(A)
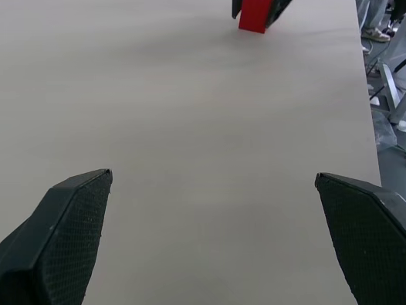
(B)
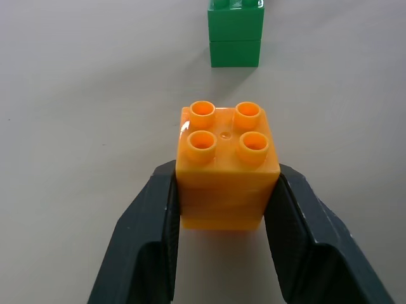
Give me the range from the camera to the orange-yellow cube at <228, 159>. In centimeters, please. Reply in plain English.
Somewhere near 7.9 cm.
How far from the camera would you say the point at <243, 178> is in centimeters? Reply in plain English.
It's roughly 7.7 cm from the lens.
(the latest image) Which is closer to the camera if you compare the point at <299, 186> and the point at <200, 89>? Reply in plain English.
The point at <299, 186>.
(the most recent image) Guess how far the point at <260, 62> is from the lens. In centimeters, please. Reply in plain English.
The camera is 17.7 cm from the point at <260, 62>.
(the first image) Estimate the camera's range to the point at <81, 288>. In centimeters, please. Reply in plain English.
About 7.2 cm.
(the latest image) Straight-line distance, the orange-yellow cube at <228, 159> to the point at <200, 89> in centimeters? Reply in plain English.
9.9 cm
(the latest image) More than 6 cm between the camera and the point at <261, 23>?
Yes.
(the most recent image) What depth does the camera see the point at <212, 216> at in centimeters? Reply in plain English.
I'd estimate 9.2 cm.
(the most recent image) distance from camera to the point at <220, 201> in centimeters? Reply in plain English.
It's about 8.6 cm away.
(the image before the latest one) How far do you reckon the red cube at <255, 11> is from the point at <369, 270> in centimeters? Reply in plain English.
Roughly 30.9 cm in a straight line.
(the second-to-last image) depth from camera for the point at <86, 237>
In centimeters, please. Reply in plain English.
About 7.6 cm.
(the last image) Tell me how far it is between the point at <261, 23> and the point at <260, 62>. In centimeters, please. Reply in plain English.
It's about 3.1 cm.
